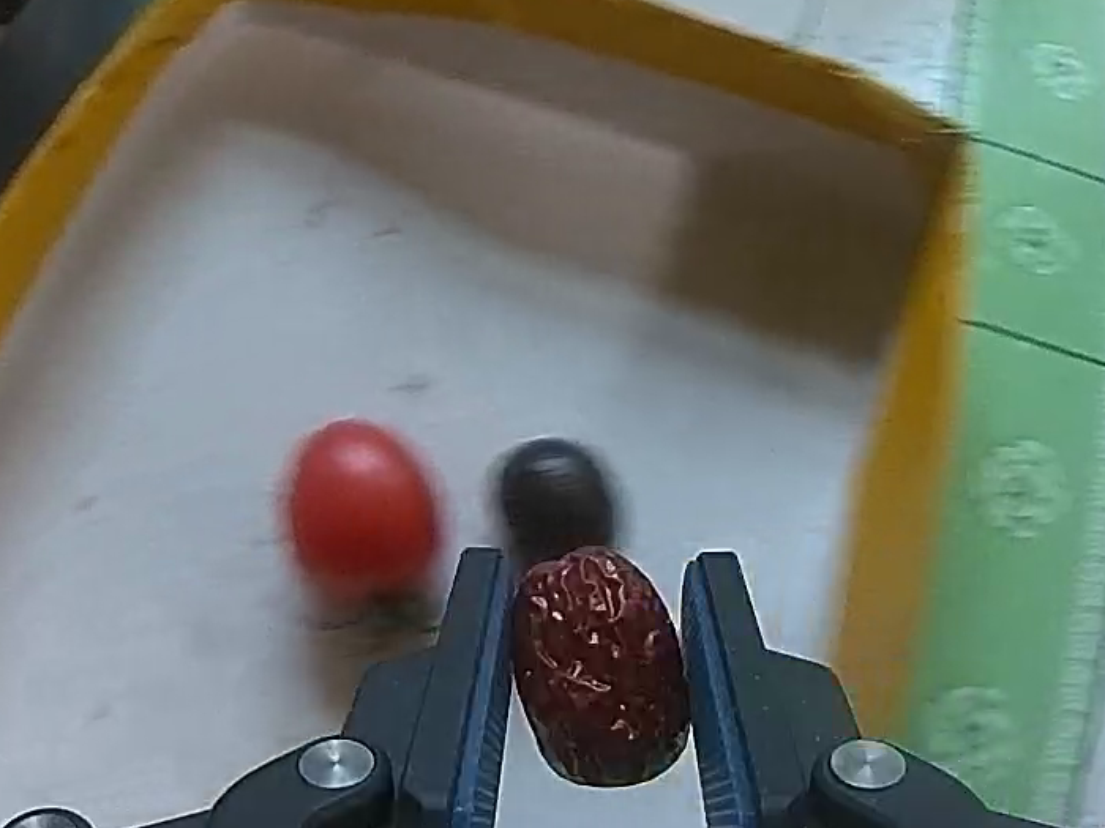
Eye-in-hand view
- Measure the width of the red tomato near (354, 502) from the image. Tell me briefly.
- Around 2.8 cm, I'd say.
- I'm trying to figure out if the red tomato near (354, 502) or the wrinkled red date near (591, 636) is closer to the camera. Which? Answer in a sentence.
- That's the wrinkled red date.
